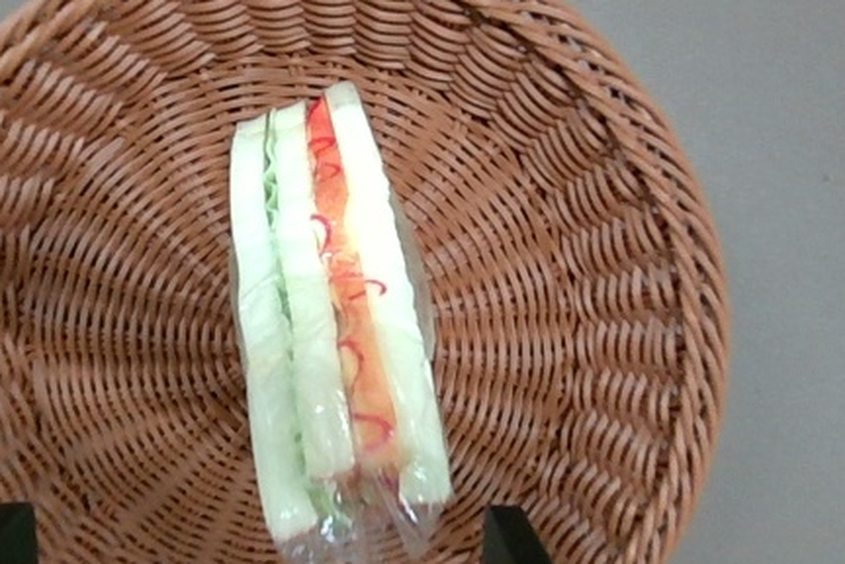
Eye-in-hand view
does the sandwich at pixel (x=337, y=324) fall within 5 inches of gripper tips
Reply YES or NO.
YES.

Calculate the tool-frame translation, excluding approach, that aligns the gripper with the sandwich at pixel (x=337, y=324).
Right 0.7 inches; up 1.2 inches.

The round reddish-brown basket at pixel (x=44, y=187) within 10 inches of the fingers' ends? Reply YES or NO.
YES.

